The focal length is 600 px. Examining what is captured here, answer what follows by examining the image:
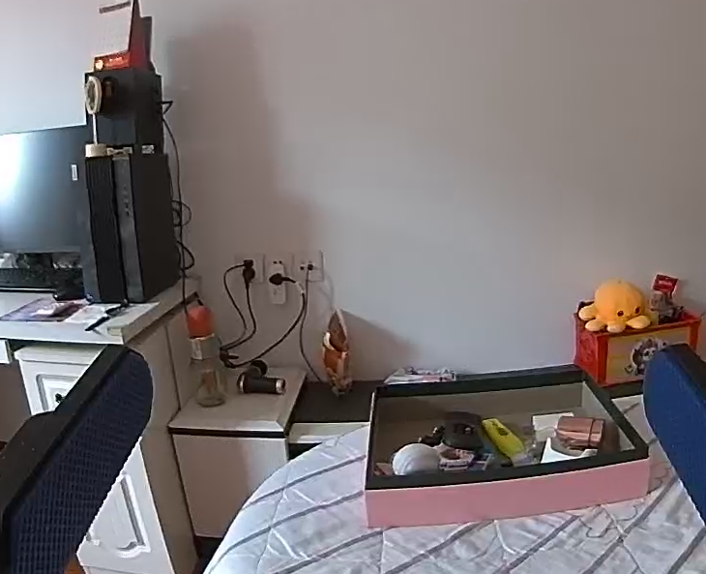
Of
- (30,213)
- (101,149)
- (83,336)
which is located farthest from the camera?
(30,213)

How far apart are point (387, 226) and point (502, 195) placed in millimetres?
334

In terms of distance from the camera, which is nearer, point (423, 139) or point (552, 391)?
point (552, 391)

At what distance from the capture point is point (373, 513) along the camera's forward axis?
548 mm

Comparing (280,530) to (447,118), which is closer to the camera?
(280,530)

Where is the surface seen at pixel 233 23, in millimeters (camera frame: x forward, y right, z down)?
(1571, -355, -742)

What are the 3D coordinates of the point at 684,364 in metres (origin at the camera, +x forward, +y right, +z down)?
(0.097, 0.060, 0.017)

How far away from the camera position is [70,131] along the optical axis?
150.7 centimetres

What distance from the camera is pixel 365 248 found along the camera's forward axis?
65.60 inches

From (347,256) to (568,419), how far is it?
1103 mm

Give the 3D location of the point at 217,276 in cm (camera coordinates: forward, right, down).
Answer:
(170.3, -39.3, -2.4)

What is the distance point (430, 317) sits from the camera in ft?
5.561

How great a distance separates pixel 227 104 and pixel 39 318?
797 mm

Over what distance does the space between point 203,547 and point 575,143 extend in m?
1.532

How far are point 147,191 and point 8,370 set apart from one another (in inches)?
39.39

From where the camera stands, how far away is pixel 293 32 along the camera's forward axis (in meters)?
1.565

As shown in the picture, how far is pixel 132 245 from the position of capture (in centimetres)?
137.0

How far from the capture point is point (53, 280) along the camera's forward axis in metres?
1.553

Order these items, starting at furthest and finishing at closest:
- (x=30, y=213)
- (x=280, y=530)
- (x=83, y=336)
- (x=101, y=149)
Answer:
(x=30, y=213), (x=101, y=149), (x=83, y=336), (x=280, y=530)

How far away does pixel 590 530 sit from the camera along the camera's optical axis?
490 mm

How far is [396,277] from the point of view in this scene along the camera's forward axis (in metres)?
1.677

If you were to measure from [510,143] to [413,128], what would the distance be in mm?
276

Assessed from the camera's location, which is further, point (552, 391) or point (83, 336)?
point (83, 336)
